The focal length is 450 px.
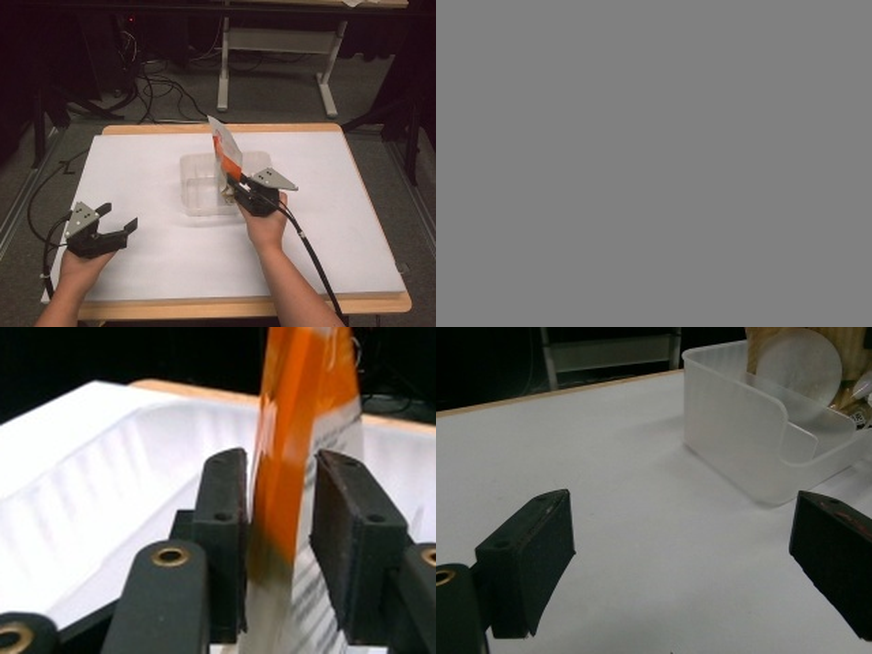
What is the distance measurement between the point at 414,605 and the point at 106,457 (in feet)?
0.589

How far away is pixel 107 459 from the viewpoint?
22.1 centimetres

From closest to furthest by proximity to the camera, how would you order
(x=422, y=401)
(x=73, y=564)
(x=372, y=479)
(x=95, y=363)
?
(x=372, y=479)
(x=73, y=564)
(x=95, y=363)
(x=422, y=401)

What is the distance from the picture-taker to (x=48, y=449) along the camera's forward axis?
413mm

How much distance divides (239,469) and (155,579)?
3.9cm

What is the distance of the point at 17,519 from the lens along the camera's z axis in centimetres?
18.7

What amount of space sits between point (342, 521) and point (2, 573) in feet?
0.497

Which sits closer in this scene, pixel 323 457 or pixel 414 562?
pixel 414 562

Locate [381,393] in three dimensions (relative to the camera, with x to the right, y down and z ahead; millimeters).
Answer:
(692, -409, 1838)

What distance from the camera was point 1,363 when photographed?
0.971 metres

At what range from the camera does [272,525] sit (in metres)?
0.092

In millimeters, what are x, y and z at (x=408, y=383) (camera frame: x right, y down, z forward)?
(732, -411, 1663)

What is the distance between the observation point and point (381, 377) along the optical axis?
5.969 feet

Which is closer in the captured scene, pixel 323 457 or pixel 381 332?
pixel 323 457

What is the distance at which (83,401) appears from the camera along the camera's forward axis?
0.502 m

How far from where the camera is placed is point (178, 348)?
1.356 metres

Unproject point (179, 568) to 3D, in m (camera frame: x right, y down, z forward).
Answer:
(-0.006, 0.012, 0.070)

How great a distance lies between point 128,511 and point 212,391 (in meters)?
0.317

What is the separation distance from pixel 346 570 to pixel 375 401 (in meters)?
1.953

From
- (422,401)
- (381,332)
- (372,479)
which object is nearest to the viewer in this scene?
(372,479)

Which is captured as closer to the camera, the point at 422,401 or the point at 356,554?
the point at 356,554

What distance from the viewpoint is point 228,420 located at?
21.9 centimetres

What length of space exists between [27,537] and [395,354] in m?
1.794
